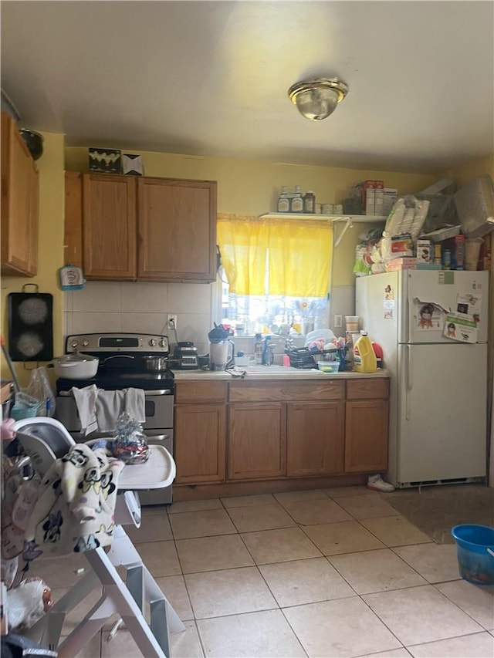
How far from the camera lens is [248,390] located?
3408 millimetres

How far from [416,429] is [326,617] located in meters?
1.75

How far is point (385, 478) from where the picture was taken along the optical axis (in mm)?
3682

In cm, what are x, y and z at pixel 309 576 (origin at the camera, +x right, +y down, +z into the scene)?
(31, 120, 244)

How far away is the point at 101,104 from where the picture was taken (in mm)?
2875

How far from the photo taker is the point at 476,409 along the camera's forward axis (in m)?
3.63

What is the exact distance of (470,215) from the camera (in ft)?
12.0

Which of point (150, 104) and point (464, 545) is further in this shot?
point (150, 104)

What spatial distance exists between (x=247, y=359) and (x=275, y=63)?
2.15 meters

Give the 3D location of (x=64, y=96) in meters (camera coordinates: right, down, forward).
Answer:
(-1.01, -1.28, 2.77)

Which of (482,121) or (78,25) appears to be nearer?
(78,25)

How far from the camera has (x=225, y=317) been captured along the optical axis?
13.0 ft

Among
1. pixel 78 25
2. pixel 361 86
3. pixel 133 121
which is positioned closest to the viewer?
pixel 78 25

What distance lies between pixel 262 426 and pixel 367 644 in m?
1.63

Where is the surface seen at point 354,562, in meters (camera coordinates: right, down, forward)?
(0.55, 1.20, 2.57)

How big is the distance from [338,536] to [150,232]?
7.45ft

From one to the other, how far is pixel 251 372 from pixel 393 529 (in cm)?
130

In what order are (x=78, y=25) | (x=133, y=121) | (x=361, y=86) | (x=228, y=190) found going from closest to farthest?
(x=78, y=25)
(x=361, y=86)
(x=133, y=121)
(x=228, y=190)

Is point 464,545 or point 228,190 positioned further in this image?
point 228,190

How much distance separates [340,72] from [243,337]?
6.76 ft

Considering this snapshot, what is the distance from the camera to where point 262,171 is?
3924 mm

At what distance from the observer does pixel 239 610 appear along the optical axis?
2162 millimetres

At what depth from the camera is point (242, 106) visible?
9.41 ft
